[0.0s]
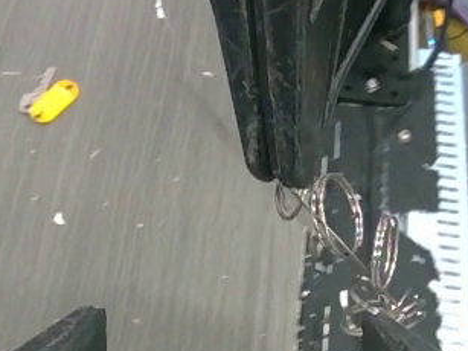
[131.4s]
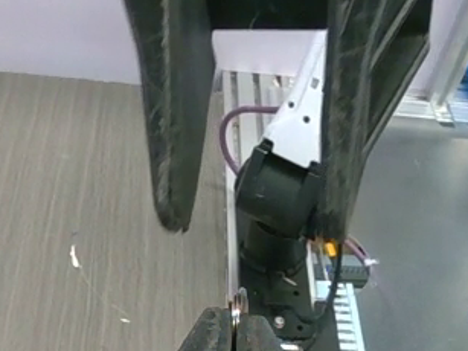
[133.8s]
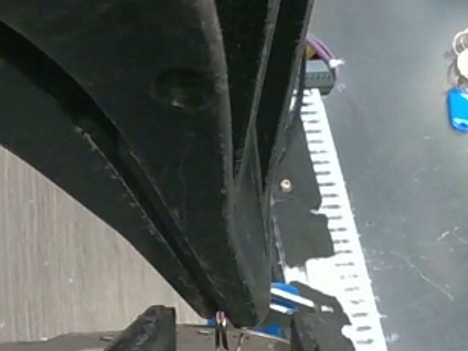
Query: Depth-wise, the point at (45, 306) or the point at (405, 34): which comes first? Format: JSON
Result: {"value": "point at (45, 306)"}
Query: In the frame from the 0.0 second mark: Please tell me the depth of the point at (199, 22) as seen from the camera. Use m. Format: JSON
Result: {"value_m": 0.625}
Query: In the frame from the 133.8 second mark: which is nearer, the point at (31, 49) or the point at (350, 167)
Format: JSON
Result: {"value": "point at (31, 49)"}
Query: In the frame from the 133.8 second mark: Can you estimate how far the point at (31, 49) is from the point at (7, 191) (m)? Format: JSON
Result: {"value_m": 0.485}
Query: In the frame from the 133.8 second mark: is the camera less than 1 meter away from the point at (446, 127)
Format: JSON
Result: {"value": true}
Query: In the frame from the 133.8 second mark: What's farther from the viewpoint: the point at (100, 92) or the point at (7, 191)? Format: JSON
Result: {"value": "point at (7, 191)"}
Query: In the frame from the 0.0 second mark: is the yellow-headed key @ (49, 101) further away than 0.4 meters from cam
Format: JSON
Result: {"value": true}
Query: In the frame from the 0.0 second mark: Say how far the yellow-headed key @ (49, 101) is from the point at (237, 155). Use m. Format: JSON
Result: {"value_m": 0.165}
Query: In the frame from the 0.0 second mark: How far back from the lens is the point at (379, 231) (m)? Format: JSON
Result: {"value_m": 0.514}
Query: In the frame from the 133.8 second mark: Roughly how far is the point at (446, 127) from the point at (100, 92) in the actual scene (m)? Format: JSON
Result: {"value_m": 0.586}
